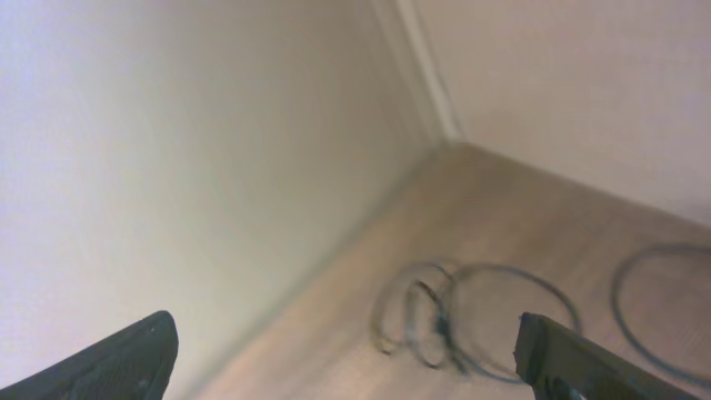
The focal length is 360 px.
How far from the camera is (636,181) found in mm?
372

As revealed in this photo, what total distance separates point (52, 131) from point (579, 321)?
1.702ft

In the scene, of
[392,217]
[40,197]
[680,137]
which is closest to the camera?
[680,137]

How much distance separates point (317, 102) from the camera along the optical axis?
0.449 meters

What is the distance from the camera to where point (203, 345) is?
19.50 inches

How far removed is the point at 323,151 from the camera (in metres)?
0.482

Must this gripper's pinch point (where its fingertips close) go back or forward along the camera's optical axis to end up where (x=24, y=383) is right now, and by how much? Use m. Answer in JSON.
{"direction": "back", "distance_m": 0.037}

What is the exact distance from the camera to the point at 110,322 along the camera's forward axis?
413 mm

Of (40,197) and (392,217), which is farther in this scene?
(392,217)

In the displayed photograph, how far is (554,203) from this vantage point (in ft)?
1.421

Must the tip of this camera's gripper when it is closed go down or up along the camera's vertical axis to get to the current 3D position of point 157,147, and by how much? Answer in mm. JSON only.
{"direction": "up", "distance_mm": 88}

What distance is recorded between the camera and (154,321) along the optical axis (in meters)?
0.085

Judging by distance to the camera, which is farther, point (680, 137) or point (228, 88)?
point (228, 88)

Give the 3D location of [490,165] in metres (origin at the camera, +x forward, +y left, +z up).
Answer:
(0.518, -0.200, 0.049)

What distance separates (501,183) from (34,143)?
0.514 metres

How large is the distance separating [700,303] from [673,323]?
0.029 meters

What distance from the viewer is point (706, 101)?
27.6cm

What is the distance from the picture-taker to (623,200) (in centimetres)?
39.7

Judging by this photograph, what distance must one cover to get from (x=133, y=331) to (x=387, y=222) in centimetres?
47.1

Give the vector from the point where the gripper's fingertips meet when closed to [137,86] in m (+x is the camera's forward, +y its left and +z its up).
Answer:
(0.244, 0.204, 0.142)

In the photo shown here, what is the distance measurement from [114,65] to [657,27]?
0.445m

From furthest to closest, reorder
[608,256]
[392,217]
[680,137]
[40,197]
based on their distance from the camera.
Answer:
[392,217]
[608,256]
[40,197]
[680,137]

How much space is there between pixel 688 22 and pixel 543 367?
0.299 metres

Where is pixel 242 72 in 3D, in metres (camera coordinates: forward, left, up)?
(0.387, 0.118, 0.136)

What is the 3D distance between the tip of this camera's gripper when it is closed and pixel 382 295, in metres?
0.381

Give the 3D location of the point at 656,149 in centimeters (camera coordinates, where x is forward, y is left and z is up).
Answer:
(33.2, -28.3, 4.6)

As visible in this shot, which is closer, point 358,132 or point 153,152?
point 153,152
